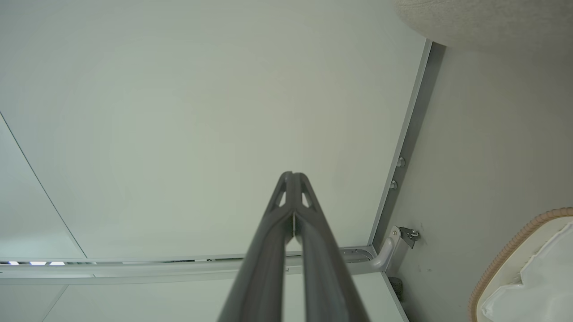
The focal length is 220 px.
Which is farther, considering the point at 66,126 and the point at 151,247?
the point at 151,247

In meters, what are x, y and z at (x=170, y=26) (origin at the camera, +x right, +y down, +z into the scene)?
(-0.270, -0.316, 0.504)

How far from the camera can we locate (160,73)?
1.798ft

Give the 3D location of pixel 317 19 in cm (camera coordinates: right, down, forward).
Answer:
(7.6, -33.9, 52.0)

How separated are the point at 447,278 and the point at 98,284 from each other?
1105mm

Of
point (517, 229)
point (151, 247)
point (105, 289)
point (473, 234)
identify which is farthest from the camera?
point (151, 247)

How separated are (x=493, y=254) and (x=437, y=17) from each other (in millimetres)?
522

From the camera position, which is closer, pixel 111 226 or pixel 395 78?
pixel 395 78

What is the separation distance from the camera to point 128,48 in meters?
0.51

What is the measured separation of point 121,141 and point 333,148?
24.55 inches

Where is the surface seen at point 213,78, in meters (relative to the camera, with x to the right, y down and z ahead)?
(-0.189, -0.215, 0.567)

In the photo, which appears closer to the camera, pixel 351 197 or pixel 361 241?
pixel 351 197

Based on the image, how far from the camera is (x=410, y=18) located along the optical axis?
0.28 meters

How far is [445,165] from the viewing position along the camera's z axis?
1.968 feet

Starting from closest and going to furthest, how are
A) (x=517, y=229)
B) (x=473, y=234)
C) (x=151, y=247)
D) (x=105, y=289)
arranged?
(x=517, y=229)
(x=473, y=234)
(x=105, y=289)
(x=151, y=247)

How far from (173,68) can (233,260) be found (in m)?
0.70

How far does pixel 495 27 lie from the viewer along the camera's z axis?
7.21 inches

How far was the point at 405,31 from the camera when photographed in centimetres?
54.2

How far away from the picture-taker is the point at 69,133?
1.943ft

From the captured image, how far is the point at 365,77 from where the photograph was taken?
1.945ft

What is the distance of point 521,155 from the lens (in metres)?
0.41

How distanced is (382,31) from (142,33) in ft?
1.90

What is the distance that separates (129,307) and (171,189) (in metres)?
0.39
